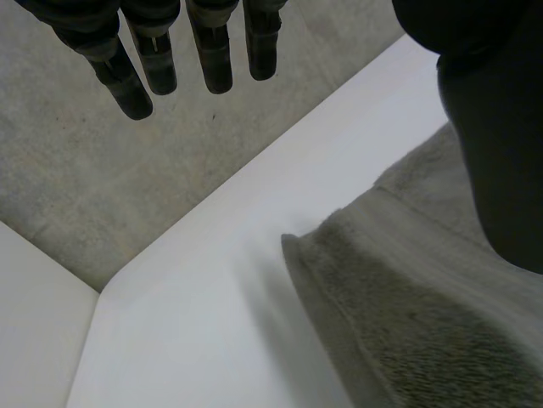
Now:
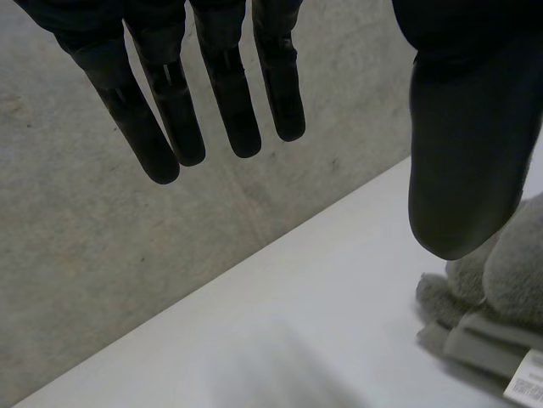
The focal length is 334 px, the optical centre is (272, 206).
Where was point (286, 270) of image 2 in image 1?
[371, 103]
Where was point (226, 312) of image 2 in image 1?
[313, 151]
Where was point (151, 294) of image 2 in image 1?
[227, 151]
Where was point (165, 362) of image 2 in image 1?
[264, 201]
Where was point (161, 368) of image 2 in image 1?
[262, 206]
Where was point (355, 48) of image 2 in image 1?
out of view
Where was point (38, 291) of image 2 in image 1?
[121, 157]
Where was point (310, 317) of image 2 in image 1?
[417, 133]
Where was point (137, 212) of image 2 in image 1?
[198, 62]
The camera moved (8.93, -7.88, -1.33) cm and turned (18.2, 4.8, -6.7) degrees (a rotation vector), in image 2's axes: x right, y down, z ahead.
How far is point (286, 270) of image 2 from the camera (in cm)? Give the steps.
Match in image 1: (371, 103)
Lens distortion: small
With the camera's turn undone = (371, 103) rotated by (-18.2, -4.8, 6.7) degrees = (342, 223)
Disparity in x = 342 - 286 = 56 px
Pixels from centre = 342 - 272 = 70 px
Depth = (focal length * move right - pixels from centre * move ahead) / disparity = (334 * 8.93 - 70 * (-1.33)) / 56 = (2982.62 - (-93.1)) / 56 = 3075.72 / 56 = 54.9 cm
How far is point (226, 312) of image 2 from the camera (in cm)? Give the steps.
Match in image 1: (313, 151)
Lens distortion: small
With the camera's turn undone = (313, 151) rotated by (-18.2, -4.8, 6.7) degrees = (285, 261)
Disparity in x = 285 - 226 = 59 px
Pixels from centre = 285 - 272 = 13 px
Depth = (focal length * move right - pixels from centre * move ahead) / disparity = (334 * 8.93 - 13 * (-1.33)) / 59 = (2982.62 - (-17.29)) / 59 = 2999.91 / 59 = 50.8 cm
